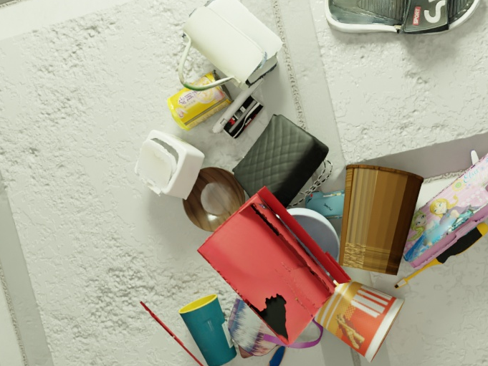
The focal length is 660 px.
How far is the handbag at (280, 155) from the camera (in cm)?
117.1
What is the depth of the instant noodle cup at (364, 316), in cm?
116.1
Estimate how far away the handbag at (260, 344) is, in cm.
123.9
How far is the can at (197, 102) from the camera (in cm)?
117.6
